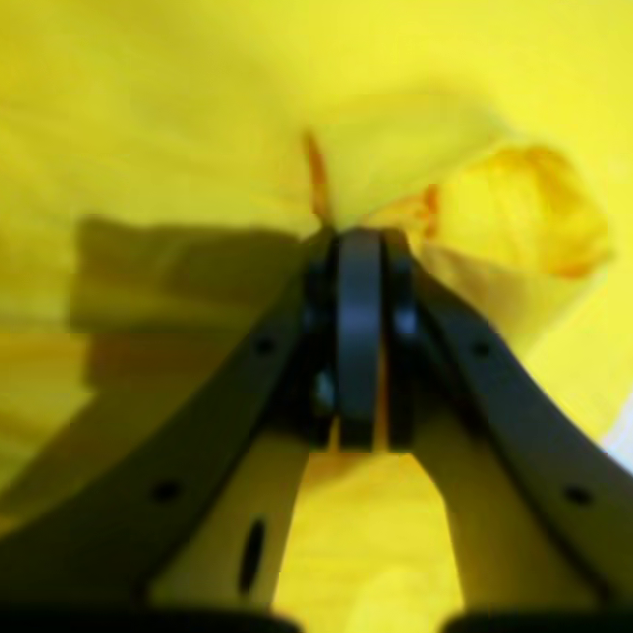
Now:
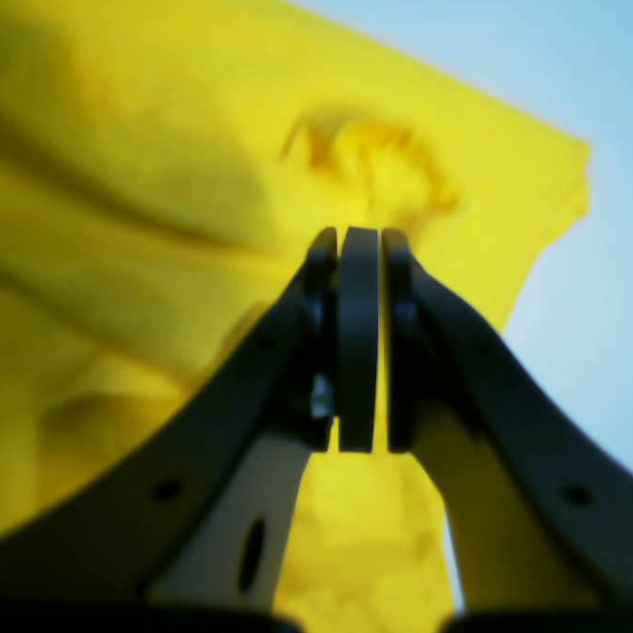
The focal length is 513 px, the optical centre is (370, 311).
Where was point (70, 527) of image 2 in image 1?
on the gripper
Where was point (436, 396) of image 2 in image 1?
on the gripper
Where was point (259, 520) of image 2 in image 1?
on the gripper
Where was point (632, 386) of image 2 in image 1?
out of view
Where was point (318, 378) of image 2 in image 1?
on the gripper
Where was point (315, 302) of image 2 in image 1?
on the gripper
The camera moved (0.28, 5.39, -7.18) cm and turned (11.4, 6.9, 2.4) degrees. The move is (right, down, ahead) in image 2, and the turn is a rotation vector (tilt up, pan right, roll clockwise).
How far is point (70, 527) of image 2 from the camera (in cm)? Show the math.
Match in image 1: it moves with the camera, so can't triangulate
Depth ≈ 5.2 cm
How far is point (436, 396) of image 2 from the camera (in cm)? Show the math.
Match in image 1: it moves with the camera, so can't triangulate
Depth ≈ 8.4 cm
